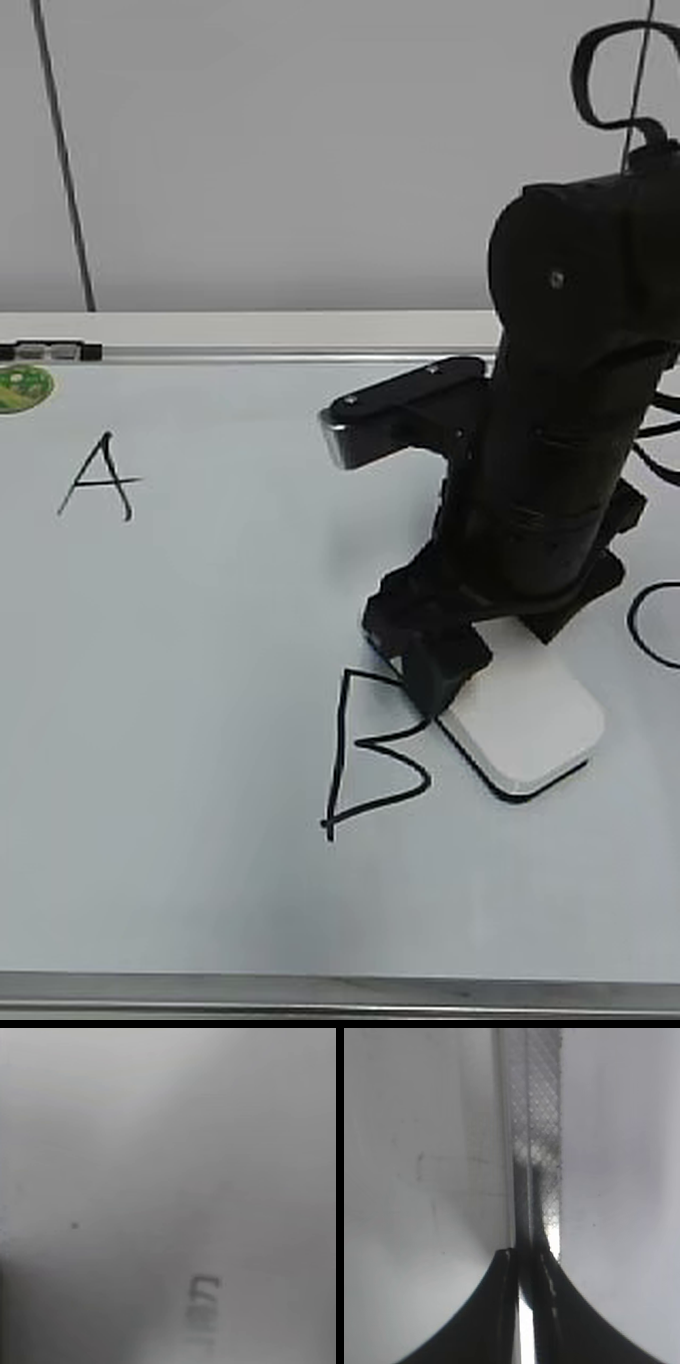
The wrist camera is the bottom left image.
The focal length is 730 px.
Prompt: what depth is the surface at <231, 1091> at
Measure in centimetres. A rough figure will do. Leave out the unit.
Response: 10

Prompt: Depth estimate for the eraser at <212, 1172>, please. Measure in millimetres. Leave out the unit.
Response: 100

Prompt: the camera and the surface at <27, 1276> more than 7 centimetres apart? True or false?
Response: True

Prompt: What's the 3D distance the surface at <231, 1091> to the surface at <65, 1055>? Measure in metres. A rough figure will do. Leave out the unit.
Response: 0.02

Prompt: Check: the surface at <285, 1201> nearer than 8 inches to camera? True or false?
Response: True

